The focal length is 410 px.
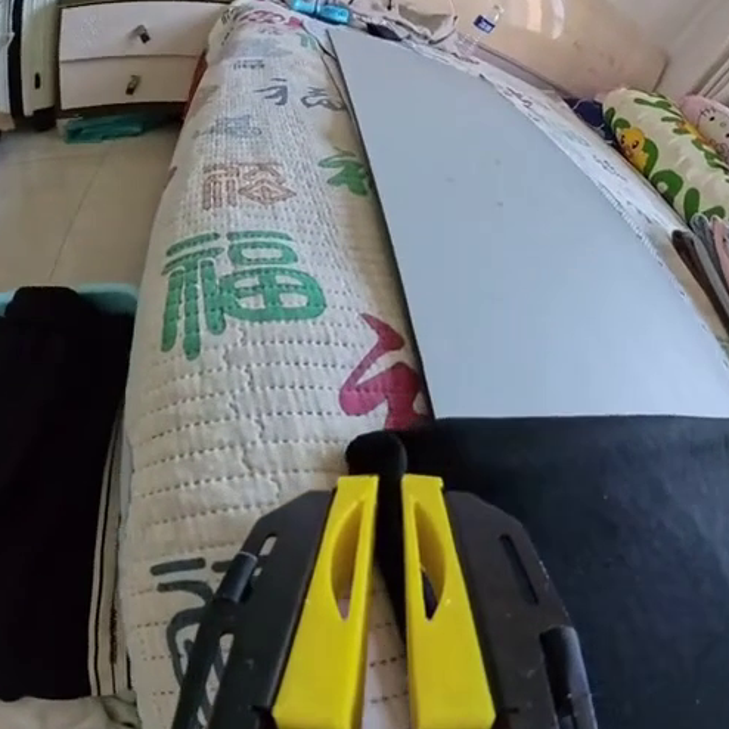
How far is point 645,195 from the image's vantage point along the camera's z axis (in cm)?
85.5

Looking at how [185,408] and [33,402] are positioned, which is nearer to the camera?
[185,408]

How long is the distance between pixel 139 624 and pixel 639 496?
9.35 inches

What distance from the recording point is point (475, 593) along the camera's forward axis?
0.237 ft

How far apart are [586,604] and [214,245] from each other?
0.856 ft

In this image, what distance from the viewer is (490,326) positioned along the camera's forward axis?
0.23 m

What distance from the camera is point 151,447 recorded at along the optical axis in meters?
0.15

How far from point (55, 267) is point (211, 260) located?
749 millimetres

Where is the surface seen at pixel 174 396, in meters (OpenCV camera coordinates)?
(-0.080, 0.010, 0.165)

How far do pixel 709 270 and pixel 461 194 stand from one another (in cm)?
51.9

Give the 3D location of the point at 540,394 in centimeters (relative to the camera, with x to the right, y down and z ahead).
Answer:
(9.2, 1.3, 20.4)

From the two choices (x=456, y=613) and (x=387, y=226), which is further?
(x=387, y=226)

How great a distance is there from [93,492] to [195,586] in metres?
0.23

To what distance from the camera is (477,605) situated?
0.227ft

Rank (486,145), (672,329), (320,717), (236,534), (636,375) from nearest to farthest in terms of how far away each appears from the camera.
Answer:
(320,717)
(236,534)
(636,375)
(672,329)
(486,145)

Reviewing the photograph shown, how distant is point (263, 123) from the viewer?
362 millimetres

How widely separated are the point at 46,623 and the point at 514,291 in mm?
402

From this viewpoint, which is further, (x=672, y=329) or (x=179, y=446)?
(x=672, y=329)

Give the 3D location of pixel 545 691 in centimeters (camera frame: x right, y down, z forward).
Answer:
(3.0, 5.3, 4.9)

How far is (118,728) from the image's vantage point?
0.21 meters

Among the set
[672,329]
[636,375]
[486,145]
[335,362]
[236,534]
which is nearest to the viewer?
[236,534]

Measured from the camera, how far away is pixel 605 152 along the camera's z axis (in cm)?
100.0

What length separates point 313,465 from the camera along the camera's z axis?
0.496 ft
